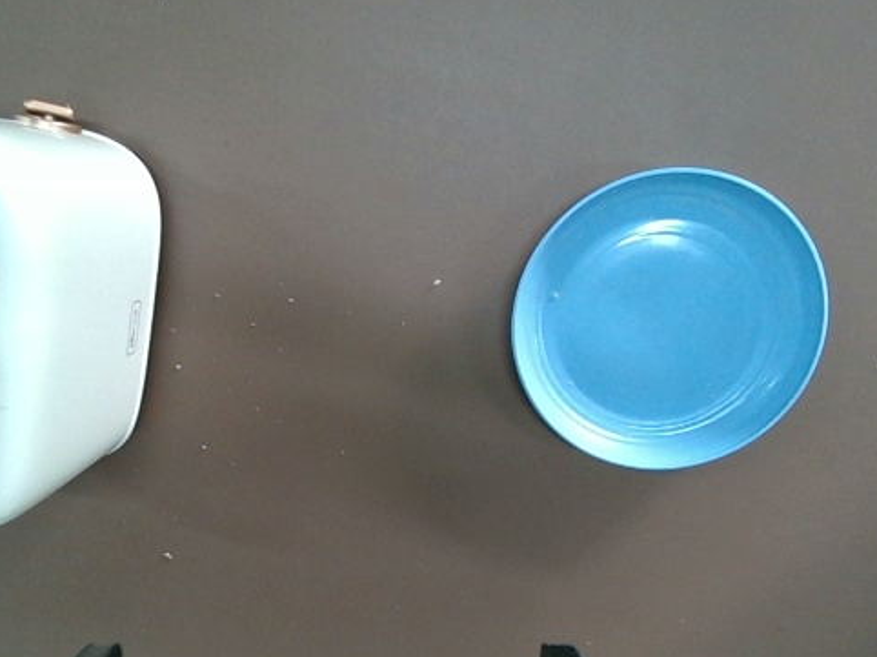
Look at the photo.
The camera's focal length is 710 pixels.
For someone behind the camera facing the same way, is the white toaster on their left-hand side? yes
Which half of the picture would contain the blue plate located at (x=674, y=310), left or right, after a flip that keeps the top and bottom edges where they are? left
